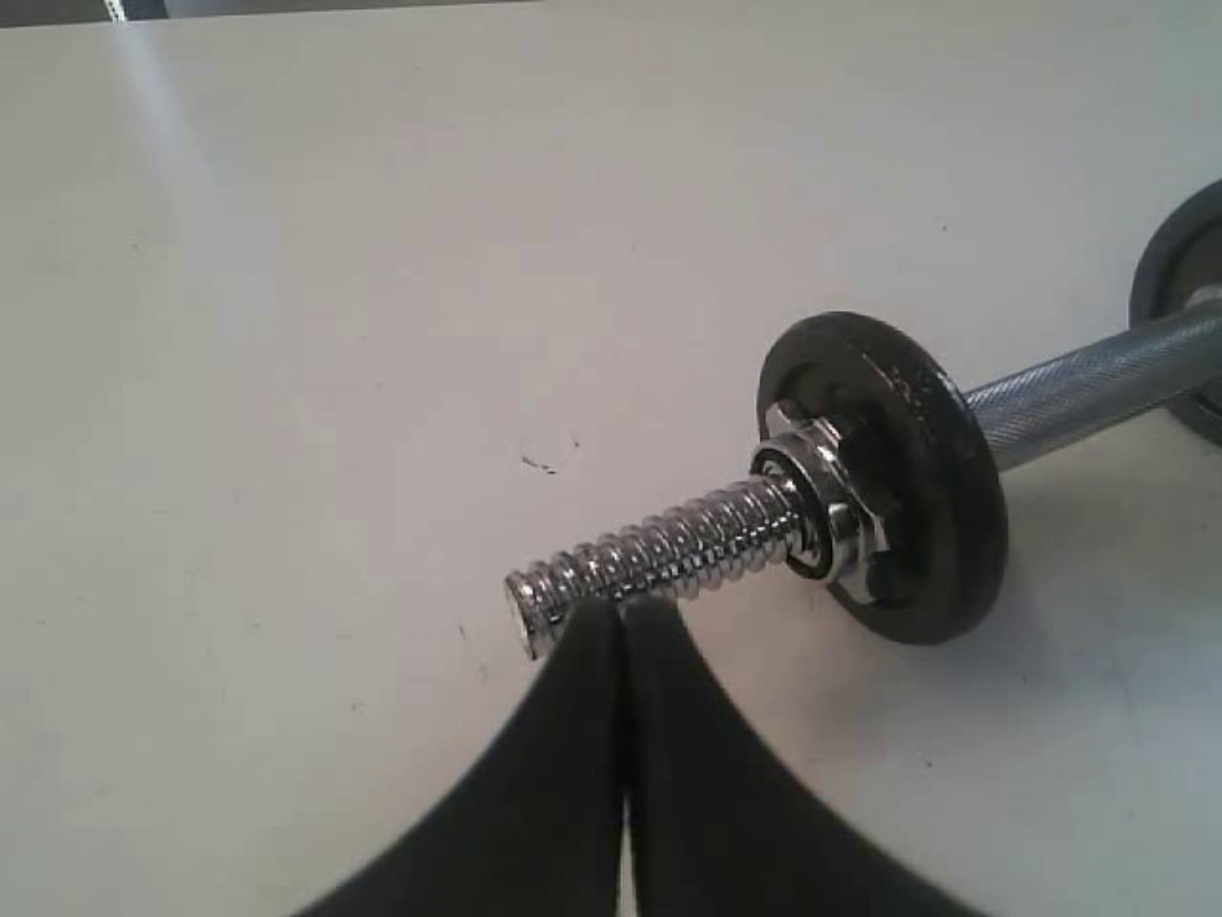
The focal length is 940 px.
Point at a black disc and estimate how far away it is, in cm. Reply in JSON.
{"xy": [842, 363], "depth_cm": 21.5}
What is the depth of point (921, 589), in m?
0.21
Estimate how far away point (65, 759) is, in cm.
22.3
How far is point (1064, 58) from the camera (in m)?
0.56
